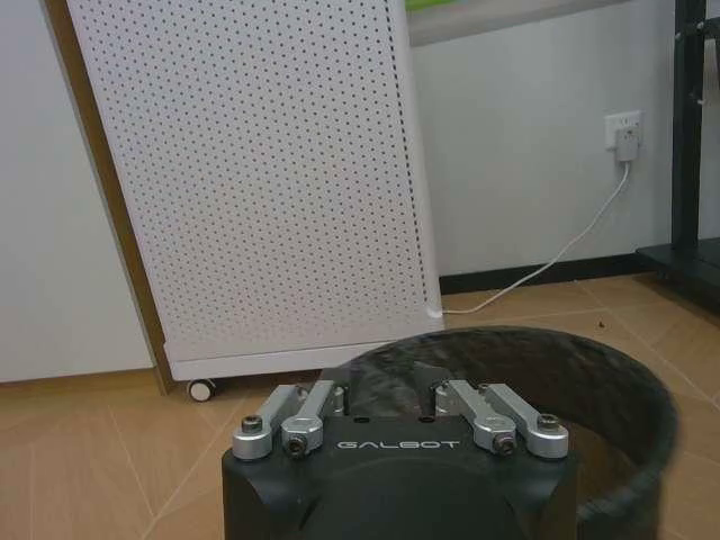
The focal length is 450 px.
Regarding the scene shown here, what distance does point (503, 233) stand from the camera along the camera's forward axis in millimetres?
1256

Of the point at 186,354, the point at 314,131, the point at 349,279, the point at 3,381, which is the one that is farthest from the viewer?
the point at 3,381

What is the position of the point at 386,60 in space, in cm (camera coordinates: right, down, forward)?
(3.8, -34.2, 68.7)

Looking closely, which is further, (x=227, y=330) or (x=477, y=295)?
(x=477, y=295)

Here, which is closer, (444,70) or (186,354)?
(186,354)

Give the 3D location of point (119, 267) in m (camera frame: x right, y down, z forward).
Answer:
(-0.485, -0.023, 0.880)

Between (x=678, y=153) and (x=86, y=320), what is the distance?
1.380 meters

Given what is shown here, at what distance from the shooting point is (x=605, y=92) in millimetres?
1119

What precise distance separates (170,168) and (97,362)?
483mm

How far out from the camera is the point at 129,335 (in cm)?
92.5

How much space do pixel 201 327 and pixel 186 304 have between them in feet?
0.181

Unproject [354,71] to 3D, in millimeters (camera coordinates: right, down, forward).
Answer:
(-11, -328, 696)

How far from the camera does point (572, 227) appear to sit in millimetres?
1224

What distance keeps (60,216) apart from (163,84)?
0.352 m

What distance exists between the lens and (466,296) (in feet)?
4.218

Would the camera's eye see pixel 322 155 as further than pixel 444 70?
No

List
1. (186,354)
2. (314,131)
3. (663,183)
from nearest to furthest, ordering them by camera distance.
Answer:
(314,131)
(186,354)
(663,183)

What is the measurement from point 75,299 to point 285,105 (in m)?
0.606

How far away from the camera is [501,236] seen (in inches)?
49.53

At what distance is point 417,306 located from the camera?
0.796 meters

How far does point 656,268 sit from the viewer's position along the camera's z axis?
1.066 metres

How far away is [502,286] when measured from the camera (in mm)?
1287

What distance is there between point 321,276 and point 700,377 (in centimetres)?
65.9
